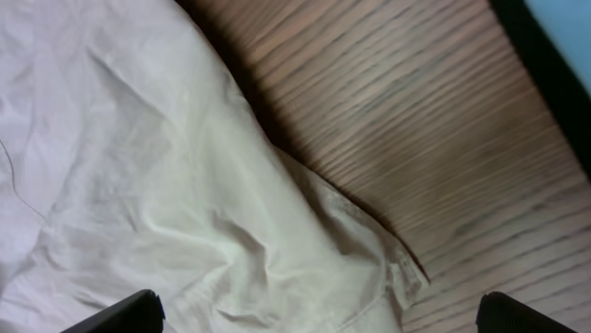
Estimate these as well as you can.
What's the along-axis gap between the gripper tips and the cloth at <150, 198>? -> 171 mm
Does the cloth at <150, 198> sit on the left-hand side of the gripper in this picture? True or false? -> true
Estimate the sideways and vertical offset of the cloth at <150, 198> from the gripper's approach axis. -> left 138 mm, then down 51 mm
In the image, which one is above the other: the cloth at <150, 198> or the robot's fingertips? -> the cloth at <150, 198>
